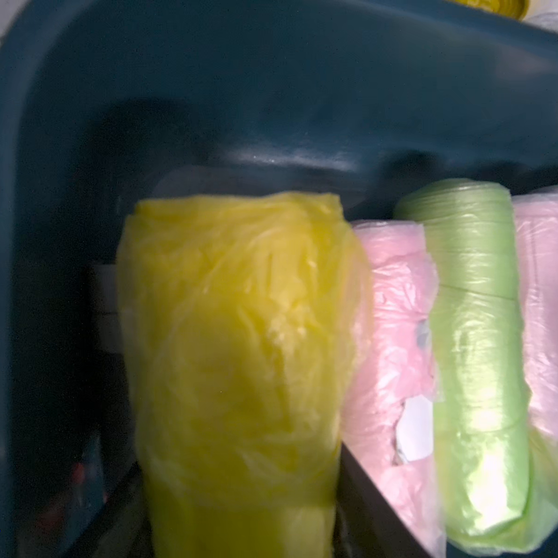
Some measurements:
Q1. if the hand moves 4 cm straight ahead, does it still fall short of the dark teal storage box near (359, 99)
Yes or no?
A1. Yes.

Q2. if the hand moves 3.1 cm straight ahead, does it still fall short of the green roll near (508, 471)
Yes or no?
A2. No.

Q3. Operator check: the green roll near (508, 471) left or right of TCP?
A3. Right.

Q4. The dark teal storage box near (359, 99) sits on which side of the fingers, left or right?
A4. Right.

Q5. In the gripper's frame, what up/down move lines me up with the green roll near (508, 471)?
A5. 3.3 cm down.

